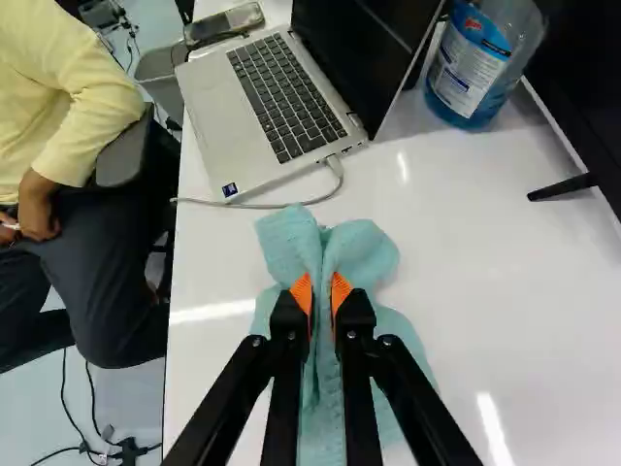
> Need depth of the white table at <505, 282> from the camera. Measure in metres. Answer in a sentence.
The white table at <505, 282> appears at a camera distance of 0.247 m.
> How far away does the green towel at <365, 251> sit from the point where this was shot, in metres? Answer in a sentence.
The green towel at <365, 251> has a depth from the camera of 0.225 m.
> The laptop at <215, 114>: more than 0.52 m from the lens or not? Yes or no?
No.
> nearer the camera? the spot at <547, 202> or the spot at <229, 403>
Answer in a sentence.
Of the spot at <547, 202> and the spot at <229, 403>, the shallower in depth is the spot at <229, 403>.
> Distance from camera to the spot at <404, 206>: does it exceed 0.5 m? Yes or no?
No.
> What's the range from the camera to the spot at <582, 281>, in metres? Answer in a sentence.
The camera's distance to the spot at <582, 281> comes out to 0.239 m.
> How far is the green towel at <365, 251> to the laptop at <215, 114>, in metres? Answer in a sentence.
The 3D distance between the green towel at <365, 251> and the laptop at <215, 114> comes to 0.322 m.
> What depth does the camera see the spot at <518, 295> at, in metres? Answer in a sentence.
The estimated depth of the spot at <518, 295> from the camera is 0.240 m.
